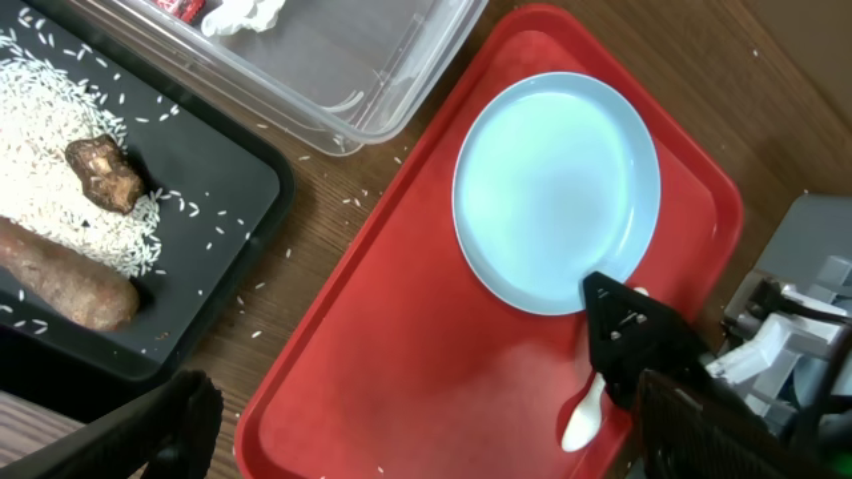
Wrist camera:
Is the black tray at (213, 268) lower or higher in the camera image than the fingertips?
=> In the camera image, the black tray at (213, 268) appears higher than the fingertips.
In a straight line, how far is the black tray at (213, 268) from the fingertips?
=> That's about 23.3 centimeters.
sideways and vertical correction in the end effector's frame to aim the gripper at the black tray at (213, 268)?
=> You'd move 13.9 centimeters left and 6.8 centimeters down.
